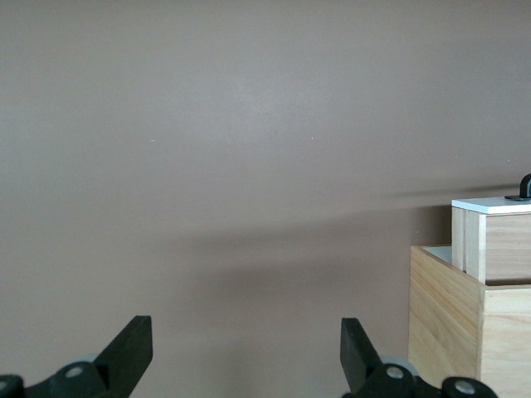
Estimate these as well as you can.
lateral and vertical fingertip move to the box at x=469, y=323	27.0cm to the right, then 11.6cm down.
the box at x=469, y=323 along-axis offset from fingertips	24.0cm.
